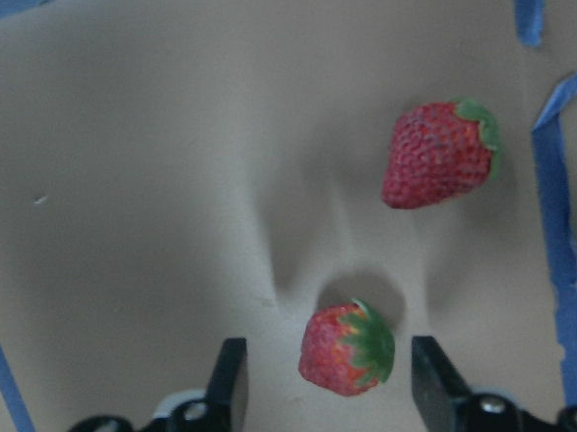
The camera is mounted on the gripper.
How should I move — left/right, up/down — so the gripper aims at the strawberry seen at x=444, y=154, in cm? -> right 3.1, then up 7.3
